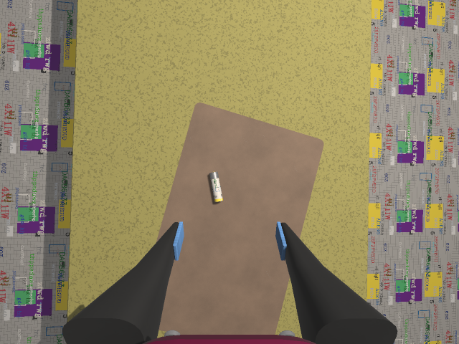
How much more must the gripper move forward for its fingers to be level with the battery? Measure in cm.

26.5

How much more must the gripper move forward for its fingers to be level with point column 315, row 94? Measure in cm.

37.4

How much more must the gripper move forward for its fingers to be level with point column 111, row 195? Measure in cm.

25.3

